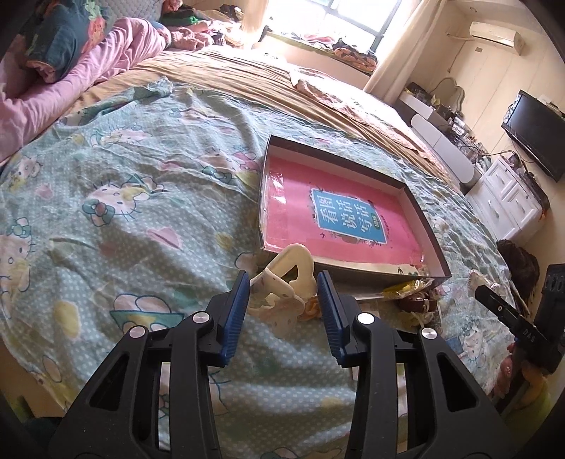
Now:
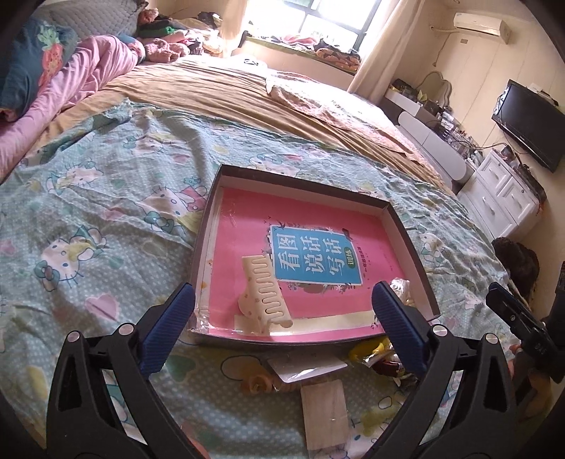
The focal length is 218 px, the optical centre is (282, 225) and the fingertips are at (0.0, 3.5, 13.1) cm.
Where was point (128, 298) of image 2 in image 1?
[190, 232]
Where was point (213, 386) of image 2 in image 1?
[271, 310]
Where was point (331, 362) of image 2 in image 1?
[368, 294]
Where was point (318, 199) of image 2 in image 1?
[348, 174]
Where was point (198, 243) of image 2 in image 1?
[256, 193]
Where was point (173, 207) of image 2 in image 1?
[229, 164]
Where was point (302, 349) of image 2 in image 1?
[344, 282]
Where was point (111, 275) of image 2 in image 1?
[172, 212]
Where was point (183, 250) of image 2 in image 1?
[241, 198]
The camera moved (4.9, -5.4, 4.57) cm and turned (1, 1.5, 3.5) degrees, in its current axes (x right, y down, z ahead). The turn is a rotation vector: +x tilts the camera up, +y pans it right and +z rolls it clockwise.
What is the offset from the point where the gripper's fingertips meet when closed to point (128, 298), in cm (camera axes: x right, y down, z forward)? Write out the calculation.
In image 1: (190, 232)
Lens distortion: too large to triangulate
Estimated depth ~ 16.3 cm
Right of the camera ~ -14.8 cm
Down from the camera ~ 7.1 cm
From the fingertips = (right, down, depth) - fingertips = (-14.8, 7.1, 16.3) - (0.0, 3.5, 13.1) = (-14.8, 3.6, 3.2) cm
Between the fingers? no
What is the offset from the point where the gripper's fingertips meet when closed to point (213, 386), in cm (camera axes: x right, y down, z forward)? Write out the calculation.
In image 1: (271, 310)
Lens distortion: too large to triangulate
Estimated depth ~ 14.0 cm
Right of the camera ~ -5.8 cm
Down from the camera ~ 13.6 cm
From the fingertips = (right, down, depth) - fingertips = (-5.8, 13.6, 14.0) - (0.0, 3.5, 13.1) = (-5.8, 10.1, 0.9) cm
Between the fingers? no
